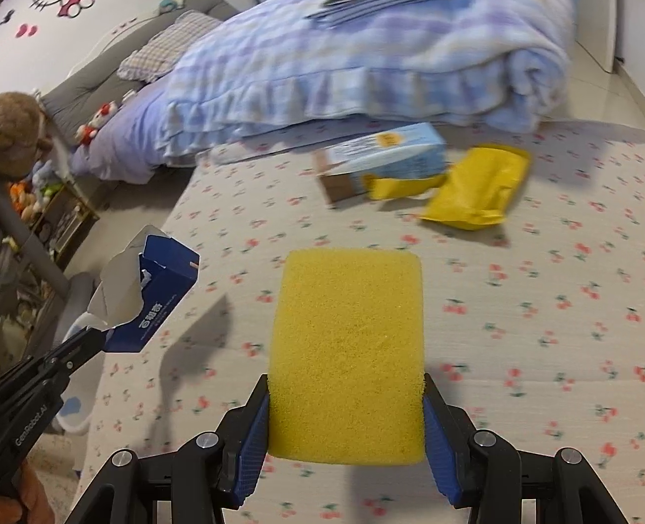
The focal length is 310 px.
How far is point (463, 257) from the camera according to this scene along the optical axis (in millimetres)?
216

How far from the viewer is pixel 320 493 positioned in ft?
0.502

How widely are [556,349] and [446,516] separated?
0.129 m

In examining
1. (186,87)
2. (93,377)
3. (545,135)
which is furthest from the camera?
(93,377)

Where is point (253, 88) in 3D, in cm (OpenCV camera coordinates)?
(-9.1, -22.7, 34.5)

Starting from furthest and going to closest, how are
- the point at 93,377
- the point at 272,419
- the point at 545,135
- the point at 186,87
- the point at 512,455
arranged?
1. the point at 93,377
2. the point at 186,87
3. the point at 545,135
4. the point at 272,419
5. the point at 512,455

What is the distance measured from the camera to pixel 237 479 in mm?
59

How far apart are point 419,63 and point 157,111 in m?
0.702

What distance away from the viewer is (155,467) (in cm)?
6.2

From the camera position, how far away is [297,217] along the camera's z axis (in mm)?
299

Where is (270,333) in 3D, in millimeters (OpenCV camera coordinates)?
(-42, 55, 234)

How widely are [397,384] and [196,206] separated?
14.27 inches

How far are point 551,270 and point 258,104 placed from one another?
1.200ft

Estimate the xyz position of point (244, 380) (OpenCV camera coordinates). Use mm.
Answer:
(-62, 89, 217)

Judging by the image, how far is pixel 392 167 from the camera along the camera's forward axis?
262mm

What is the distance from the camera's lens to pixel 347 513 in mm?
140

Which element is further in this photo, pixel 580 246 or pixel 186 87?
pixel 186 87

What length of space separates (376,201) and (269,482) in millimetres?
248

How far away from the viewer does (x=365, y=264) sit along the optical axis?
12.3cm

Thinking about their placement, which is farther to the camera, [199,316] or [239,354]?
[199,316]

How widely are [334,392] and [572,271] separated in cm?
20.5

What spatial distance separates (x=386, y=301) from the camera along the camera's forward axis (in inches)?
4.48

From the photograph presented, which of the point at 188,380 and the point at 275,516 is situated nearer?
the point at 275,516
